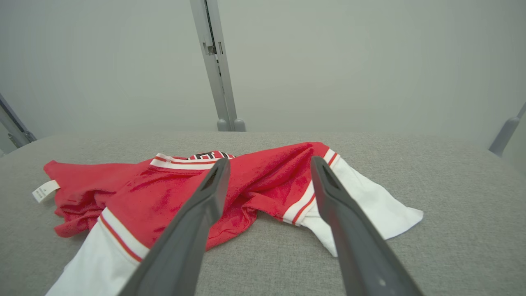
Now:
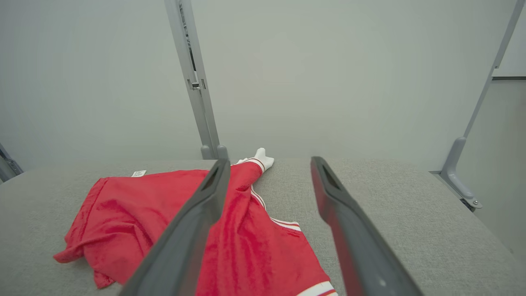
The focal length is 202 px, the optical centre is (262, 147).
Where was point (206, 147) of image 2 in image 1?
[222, 121]
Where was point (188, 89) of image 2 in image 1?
[203, 54]
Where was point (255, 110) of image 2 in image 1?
[277, 79]
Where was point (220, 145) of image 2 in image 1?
[238, 119]
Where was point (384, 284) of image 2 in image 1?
on the gripper
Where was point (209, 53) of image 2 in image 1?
[227, 10]
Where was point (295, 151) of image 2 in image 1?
[319, 128]
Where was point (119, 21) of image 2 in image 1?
out of view
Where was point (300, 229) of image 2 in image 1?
hidden
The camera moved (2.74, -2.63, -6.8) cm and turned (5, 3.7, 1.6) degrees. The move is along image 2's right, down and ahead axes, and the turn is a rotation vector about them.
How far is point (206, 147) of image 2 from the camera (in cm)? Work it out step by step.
Match in image 1: (222, 121)
Lens distortion: small
Corrected for the turn = (222, 121) rotated by (-5, -3.7, -1.6) degrees = (208, 140)
Parallax in y = 140 − 147 = -7 px, too small to triangulate
Depth ≈ 84.2 cm
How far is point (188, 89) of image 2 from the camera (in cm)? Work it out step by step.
Match in image 1: (203, 54)
Lens distortion: small
Corrected for the turn = (203, 54) rotated by (-5, -3.7, -1.6) degrees = (189, 75)
Parallax in y = 75 − 89 = -14 px
Pixels from centre = 75 − 147 = -72 px
Depth = (focal length × move down − pixels from centre × move ahead) ÷ parallax = (202 × (-2.63) − (-72) × (-6.8)) ÷ (-14) = (-531.26 − 489.6) ÷ (-14) = -1020.86 ÷ (-14) = 72.9 cm
